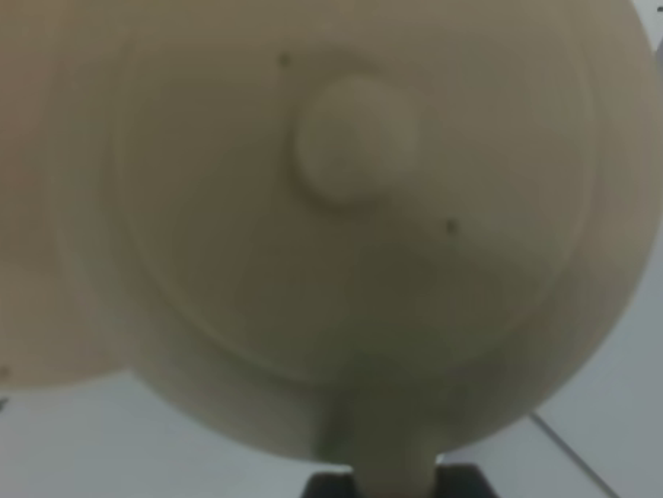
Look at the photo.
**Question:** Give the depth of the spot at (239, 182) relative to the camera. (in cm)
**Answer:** The depth of the spot at (239, 182) is 14.0 cm.

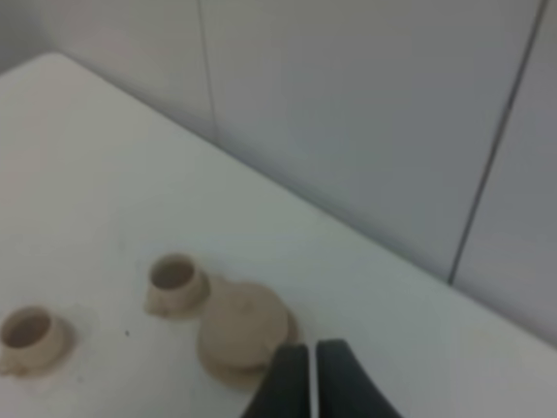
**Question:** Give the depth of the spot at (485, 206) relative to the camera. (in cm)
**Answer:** The depth of the spot at (485, 206) is 55.6 cm.

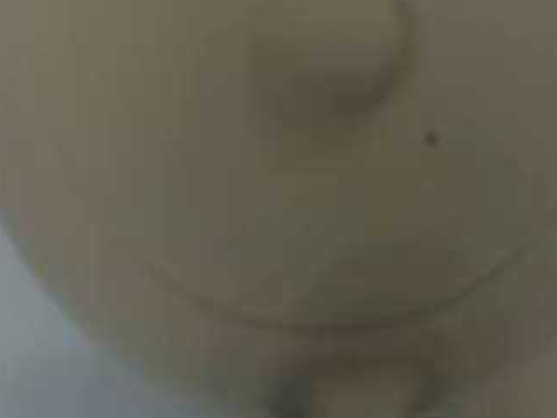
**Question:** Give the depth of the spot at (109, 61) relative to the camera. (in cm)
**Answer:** The depth of the spot at (109, 61) is 13.8 cm.

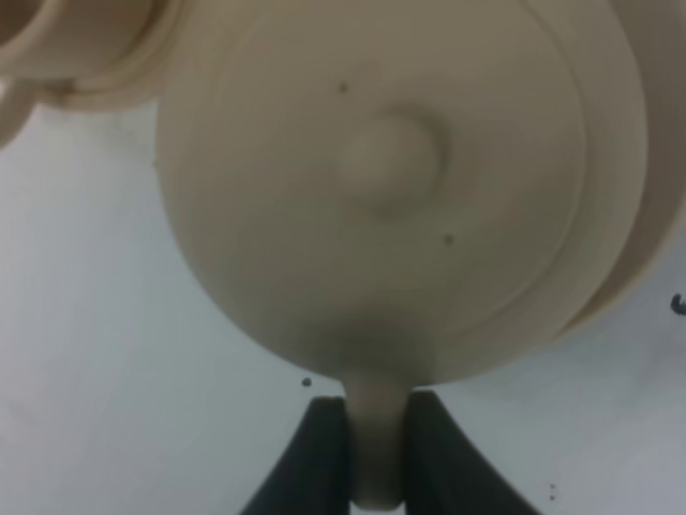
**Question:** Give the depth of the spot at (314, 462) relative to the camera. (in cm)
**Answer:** The depth of the spot at (314, 462) is 9.1 cm.

